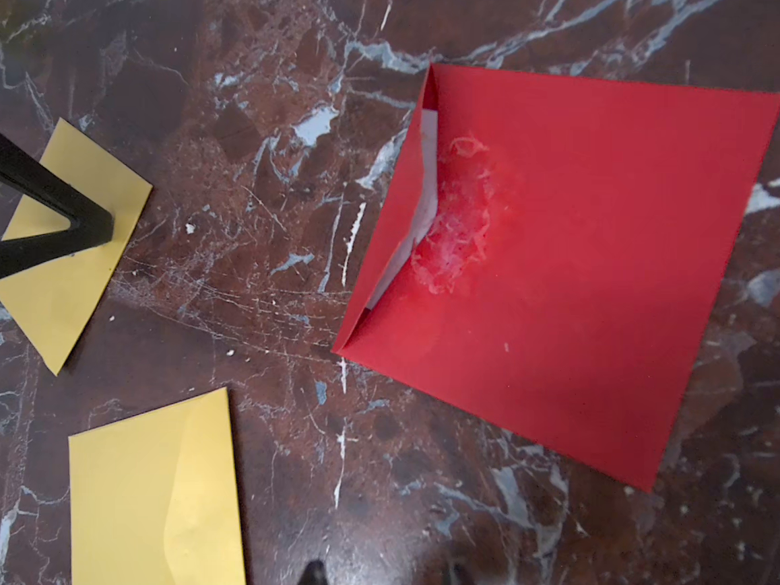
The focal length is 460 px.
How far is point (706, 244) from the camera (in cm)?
12.9
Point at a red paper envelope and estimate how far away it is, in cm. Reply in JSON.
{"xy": [538, 283], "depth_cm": 14.6}
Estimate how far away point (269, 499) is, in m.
0.18
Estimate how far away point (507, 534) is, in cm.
14.1
